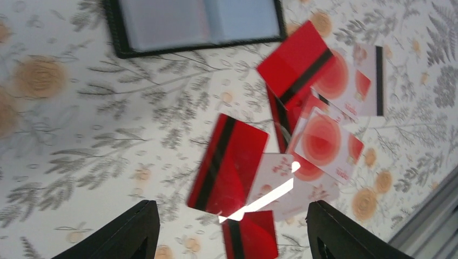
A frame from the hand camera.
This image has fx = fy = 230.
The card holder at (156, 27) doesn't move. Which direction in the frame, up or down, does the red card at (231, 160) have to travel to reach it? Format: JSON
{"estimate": "up"}
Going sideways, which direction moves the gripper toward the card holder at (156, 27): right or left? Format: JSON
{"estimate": "left"}
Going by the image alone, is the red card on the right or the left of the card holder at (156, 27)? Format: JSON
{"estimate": "right"}
